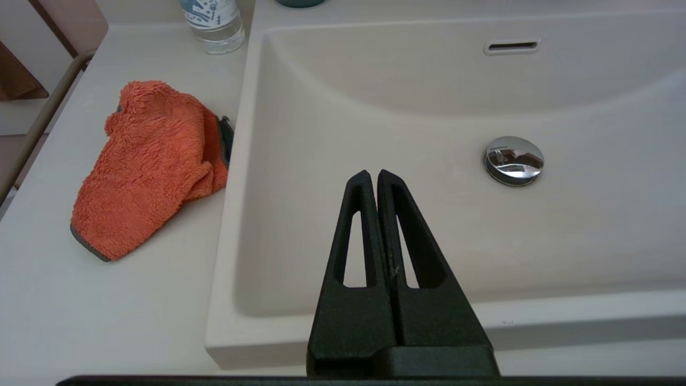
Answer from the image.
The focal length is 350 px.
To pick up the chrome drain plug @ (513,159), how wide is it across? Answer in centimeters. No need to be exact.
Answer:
7 centimeters, roughly.
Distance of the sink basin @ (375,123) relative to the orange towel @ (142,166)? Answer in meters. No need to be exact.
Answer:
Roughly 0.28 meters in a straight line.
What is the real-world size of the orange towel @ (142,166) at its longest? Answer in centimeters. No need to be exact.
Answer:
I'd put the orange towel @ (142,166) at 16 centimeters.
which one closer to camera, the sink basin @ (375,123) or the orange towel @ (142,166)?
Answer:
I'd say the orange towel.
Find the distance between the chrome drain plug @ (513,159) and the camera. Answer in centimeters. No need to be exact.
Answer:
Looks like 42 centimeters.
